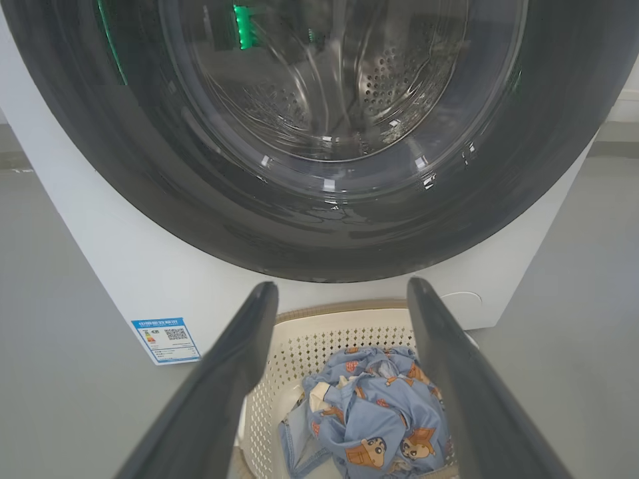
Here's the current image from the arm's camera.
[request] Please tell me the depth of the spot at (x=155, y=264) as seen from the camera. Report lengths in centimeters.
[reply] Approx. 39.3 centimeters
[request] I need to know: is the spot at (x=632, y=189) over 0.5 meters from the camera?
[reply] Yes
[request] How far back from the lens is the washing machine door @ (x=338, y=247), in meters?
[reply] Approx. 0.360 meters
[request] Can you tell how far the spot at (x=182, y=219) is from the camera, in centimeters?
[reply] Approx. 32.7 centimeters
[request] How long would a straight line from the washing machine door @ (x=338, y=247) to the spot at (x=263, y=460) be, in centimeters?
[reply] Approx. 25.3 centimeters
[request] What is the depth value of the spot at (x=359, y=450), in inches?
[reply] Approx. 14.7 inches
